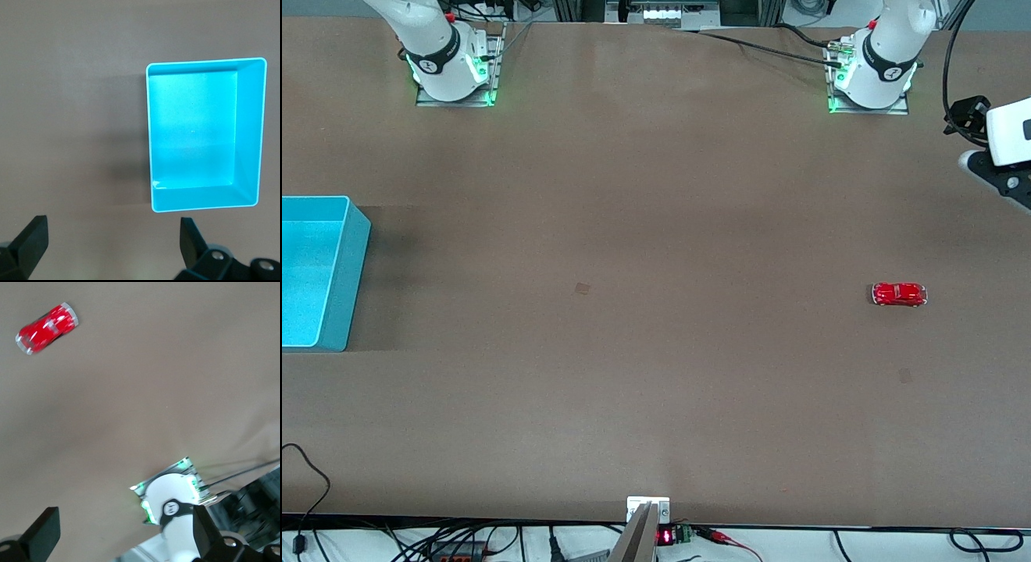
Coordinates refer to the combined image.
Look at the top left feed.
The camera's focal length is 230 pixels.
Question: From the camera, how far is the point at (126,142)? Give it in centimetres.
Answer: Approximately 57.1 cm

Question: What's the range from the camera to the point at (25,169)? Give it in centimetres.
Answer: Approximately 56.9 cm

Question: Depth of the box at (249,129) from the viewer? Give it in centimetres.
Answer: Approximately 52.2 cm

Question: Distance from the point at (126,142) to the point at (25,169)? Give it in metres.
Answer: Approximately 0.271 m

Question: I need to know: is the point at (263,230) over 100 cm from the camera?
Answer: No

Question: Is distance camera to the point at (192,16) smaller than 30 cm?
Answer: No

